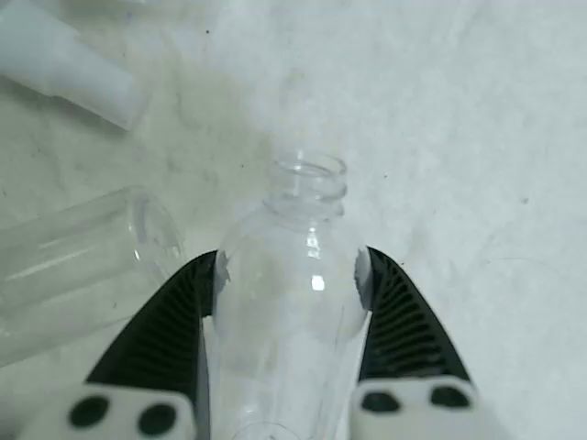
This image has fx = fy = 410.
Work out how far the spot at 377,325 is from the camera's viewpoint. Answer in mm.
approximately 103 millimetres
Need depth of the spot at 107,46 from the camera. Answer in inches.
approximately 5.4 inches
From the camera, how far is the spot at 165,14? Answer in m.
approximately 0.135 metres
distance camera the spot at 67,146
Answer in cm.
approximately 14.5 centimetres
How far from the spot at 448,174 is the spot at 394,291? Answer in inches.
approximately 2.4 inches
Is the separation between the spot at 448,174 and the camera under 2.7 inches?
no
